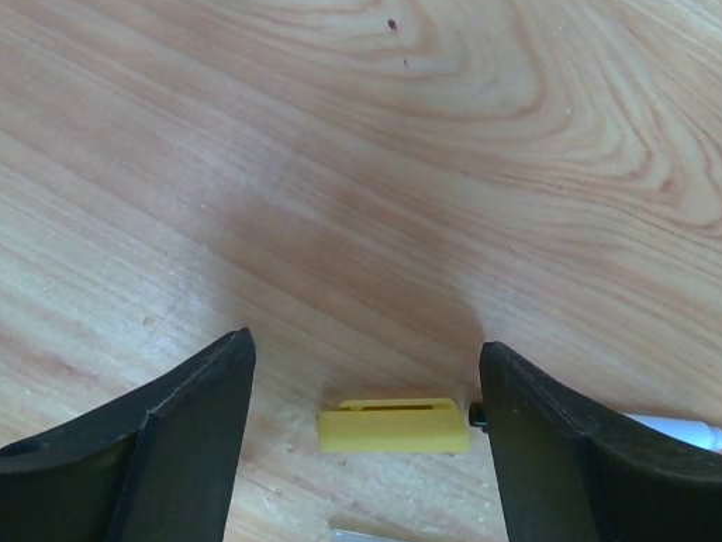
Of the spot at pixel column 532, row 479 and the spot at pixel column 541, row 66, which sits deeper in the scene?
the spot at pixel column 541, row 66
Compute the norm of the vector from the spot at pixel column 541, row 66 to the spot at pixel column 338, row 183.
6.1 cm
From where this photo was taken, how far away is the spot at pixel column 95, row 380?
15.2 cm
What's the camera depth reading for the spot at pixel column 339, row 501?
16.3 cm
